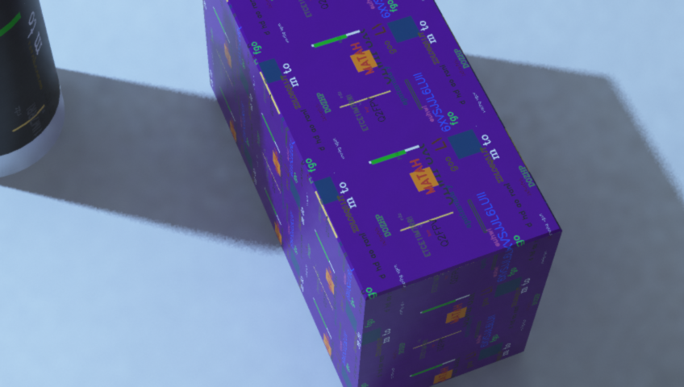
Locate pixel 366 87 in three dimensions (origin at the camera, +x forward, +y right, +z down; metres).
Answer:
(0.495, 0.008, -0.037)

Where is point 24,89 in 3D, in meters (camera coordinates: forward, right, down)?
(0.549, -0.121, -0.040)

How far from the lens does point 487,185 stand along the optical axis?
18.75 inches

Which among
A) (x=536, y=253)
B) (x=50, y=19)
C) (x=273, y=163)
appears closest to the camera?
(x=536, y=253)

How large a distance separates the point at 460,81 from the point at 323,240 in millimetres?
73

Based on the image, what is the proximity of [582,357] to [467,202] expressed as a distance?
0.110 meters

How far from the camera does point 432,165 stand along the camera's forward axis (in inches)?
18.88

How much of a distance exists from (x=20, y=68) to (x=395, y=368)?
0.587 feet

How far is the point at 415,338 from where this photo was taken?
0.496 meters

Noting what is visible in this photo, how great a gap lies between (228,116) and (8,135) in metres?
0.089

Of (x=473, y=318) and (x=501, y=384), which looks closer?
(x=473, y=318)

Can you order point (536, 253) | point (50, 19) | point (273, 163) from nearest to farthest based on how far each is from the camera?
point (536, 253), point (273, 163), point (50, 19)

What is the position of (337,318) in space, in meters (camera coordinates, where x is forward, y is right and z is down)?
(0.506, -0.002, 0.044)

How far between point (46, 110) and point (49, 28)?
0.212 ft

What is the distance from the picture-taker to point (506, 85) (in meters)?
0.614

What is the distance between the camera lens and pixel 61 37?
621 millimetres

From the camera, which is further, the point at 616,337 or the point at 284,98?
the point at 616,337

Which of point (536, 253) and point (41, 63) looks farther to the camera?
point (41, 63)

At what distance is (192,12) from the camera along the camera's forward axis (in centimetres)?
63.0

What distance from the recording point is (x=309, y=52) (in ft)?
1.648

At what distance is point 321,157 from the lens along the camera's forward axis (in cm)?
48.0

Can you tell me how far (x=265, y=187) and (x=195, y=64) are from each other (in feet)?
0.273

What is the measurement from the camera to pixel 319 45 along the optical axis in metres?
0.504
